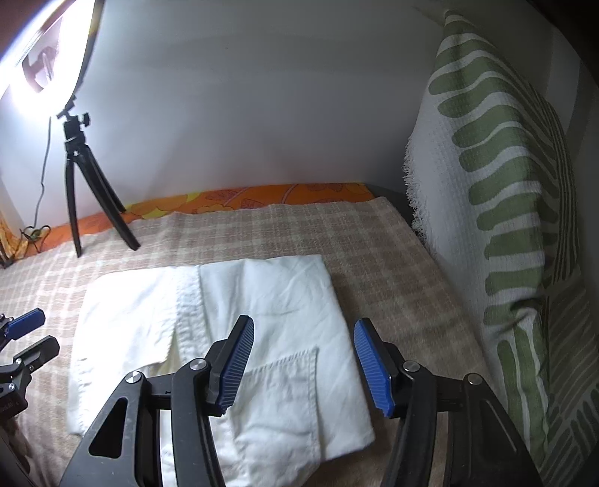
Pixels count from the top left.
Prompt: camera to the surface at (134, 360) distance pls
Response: approximately 0.123 m

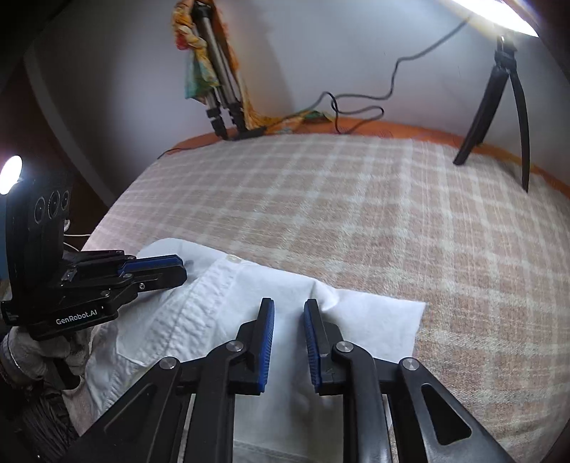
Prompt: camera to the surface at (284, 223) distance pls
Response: approximately 0.206 m

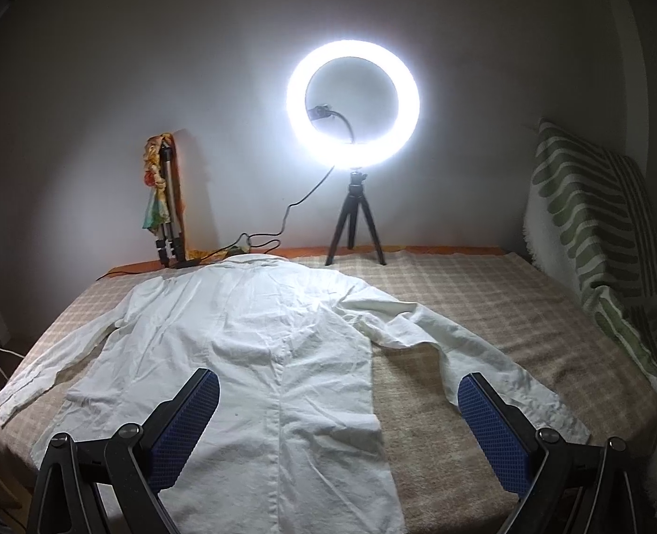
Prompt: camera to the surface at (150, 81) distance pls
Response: approximately 0.523 m

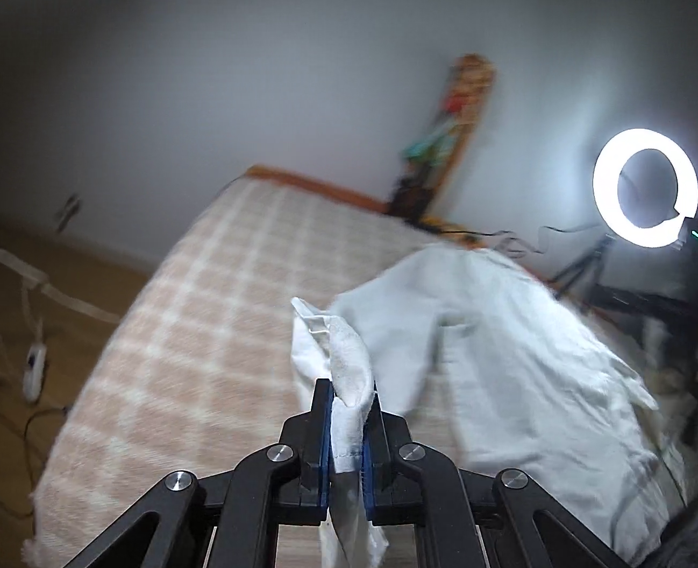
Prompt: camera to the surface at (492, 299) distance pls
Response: approximately 0.478 m

